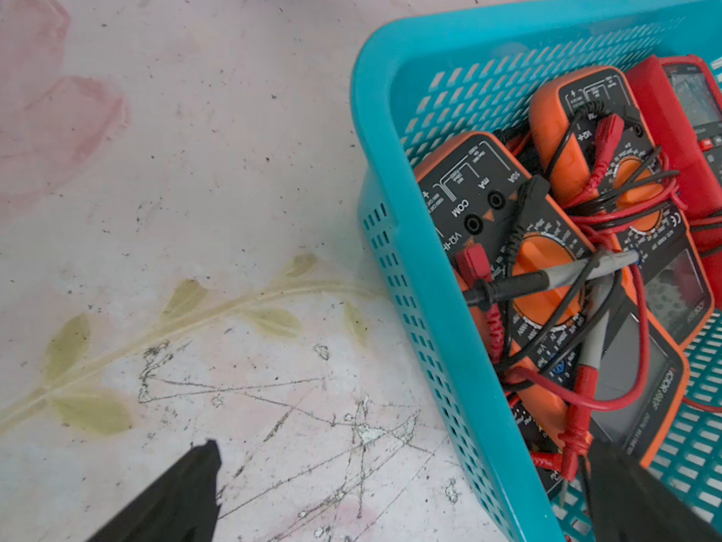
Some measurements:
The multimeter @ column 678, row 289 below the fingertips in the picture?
No.

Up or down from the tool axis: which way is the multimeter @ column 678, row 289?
Down.

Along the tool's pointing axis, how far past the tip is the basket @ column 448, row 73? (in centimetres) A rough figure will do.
About 11cm.

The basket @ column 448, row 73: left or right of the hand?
Right.

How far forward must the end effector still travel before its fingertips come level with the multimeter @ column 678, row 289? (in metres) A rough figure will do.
About 0.15m.

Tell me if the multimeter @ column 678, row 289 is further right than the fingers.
Yes.

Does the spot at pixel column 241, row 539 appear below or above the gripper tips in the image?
Below.

